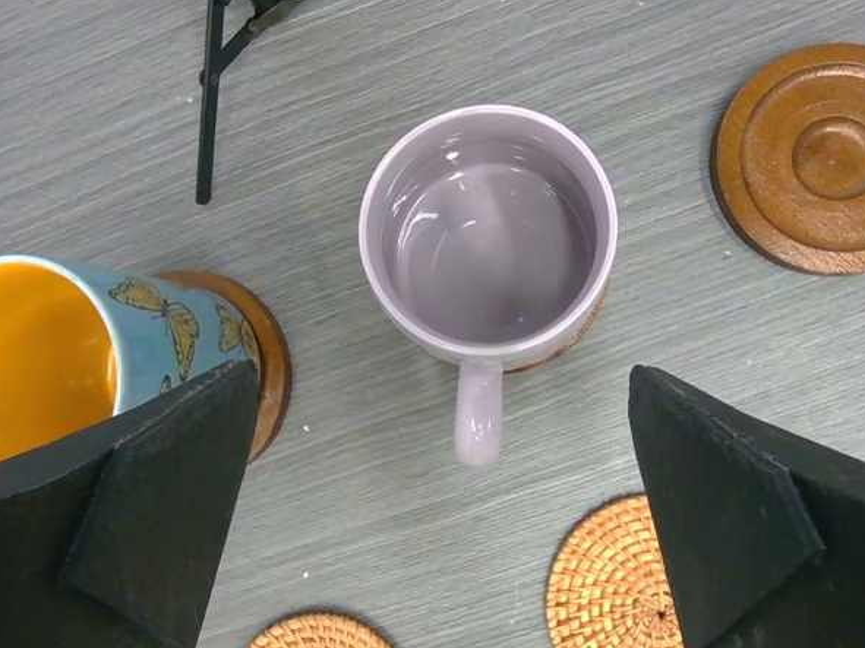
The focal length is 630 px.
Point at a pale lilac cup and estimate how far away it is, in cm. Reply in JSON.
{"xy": [488, 233], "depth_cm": 30.5}
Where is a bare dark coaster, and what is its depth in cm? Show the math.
Pixel: (839, 157)
Endpoints: (840, 44), (840, 272)
Apparent size = 272 - 44 = 228 px
Actual size: about 10.8 cm
Depth = focal length * actual size / apparent size = 630 * 10.8 / 228 = 29.8 cm
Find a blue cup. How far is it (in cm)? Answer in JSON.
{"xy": [22, 357], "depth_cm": 25.9}
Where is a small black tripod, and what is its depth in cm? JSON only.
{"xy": [214, 70], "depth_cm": 29.8}
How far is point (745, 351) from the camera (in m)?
0.300
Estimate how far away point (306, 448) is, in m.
0.321
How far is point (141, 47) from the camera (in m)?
0.345
